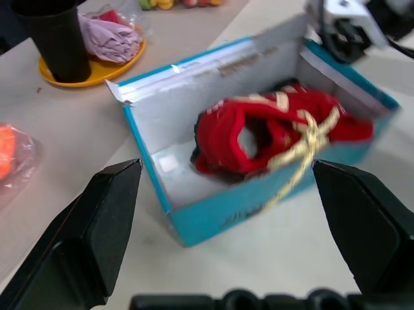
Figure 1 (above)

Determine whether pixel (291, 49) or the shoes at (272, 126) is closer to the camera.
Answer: the shoes at (272, 126)
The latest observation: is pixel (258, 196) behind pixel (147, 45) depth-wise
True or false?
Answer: false
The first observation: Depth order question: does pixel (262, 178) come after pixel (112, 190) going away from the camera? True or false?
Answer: true
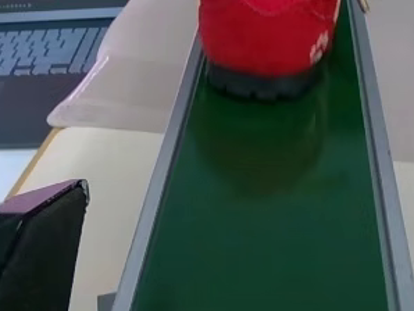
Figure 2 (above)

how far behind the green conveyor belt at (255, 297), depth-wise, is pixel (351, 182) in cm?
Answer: 3 centimetres
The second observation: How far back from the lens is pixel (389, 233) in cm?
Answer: 14 centimetres
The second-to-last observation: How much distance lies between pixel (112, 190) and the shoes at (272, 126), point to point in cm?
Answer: 19 centimetres
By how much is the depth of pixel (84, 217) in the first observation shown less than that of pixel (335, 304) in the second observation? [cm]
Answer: 6 centimetres
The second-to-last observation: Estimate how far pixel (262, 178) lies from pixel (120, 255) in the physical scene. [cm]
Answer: 13 centimetres
